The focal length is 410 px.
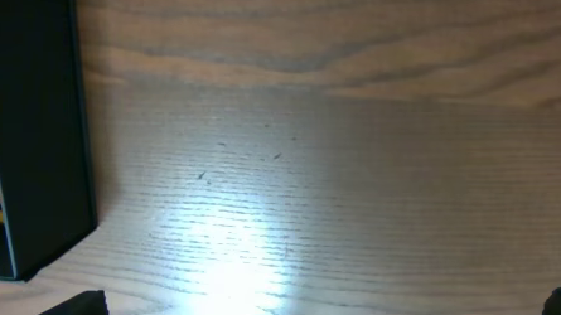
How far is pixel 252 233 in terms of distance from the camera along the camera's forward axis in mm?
315

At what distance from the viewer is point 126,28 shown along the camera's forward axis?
29.1 centimetres

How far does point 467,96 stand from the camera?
0.267m

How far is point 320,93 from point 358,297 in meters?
0.161

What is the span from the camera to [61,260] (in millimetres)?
347

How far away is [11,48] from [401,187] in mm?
261

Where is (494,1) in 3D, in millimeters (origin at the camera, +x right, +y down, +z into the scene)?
(134, -97, 252)

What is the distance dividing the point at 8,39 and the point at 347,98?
20.7 centimetres

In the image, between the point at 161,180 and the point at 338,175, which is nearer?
the point at 338,175

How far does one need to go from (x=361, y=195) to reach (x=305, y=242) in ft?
0.185

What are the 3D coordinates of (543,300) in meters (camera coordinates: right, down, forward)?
(0.198, 0.108, 0.291)

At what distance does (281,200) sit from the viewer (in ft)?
1.001

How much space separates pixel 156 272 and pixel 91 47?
17.9 centimetres

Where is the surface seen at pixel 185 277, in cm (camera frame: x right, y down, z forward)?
(-7.7, 9.8, 33.3)

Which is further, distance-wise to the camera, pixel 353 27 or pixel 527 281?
pixel 527 281

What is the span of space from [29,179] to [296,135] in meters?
0.177

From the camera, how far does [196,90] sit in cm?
29.4

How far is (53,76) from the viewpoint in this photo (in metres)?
0.283

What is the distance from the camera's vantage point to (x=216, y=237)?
1.052ft

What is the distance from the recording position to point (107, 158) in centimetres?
31.7
